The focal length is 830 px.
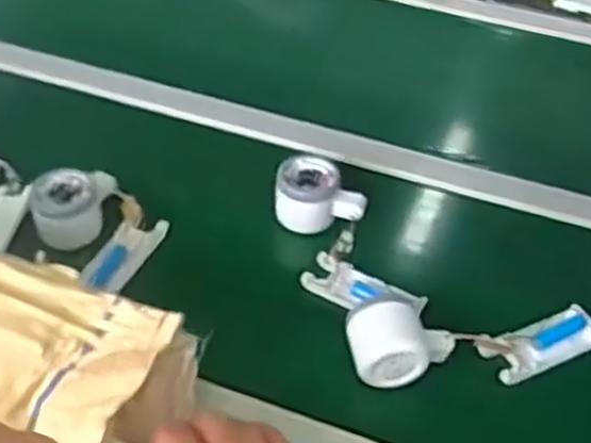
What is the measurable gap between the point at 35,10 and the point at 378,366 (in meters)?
1.65

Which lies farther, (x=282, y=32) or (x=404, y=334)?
(x=282, y=32)

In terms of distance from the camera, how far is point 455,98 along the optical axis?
1.86 m

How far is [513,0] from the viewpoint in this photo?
1.16 m

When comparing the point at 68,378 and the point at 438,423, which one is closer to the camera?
the point at 68,378

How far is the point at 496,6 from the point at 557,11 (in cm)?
9.1

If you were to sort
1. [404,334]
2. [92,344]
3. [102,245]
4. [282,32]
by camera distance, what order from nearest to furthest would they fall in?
[92,344]
[404,334]
[102,245]
[282,32]

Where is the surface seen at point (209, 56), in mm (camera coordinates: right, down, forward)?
(-215, -411, 2059)

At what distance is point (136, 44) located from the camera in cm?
208.1

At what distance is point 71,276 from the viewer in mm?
576

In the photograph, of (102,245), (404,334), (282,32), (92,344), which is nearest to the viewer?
(92,344)

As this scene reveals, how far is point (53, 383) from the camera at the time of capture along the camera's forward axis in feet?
1.81

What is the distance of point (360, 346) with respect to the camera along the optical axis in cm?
65.3

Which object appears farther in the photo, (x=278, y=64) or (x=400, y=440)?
(x=278, y=64)

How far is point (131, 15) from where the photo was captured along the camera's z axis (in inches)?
79.97

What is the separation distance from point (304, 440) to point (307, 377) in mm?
57

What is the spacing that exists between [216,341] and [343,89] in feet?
4.11

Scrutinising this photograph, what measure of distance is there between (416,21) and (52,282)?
1.34 meters

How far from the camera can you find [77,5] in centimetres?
200.8

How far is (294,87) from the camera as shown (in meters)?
1.90

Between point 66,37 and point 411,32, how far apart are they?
34.65 inches

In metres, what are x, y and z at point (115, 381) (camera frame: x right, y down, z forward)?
(-0.119, 0.106, 0.545)

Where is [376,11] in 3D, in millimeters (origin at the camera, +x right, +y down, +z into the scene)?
(173, -451, 1777)
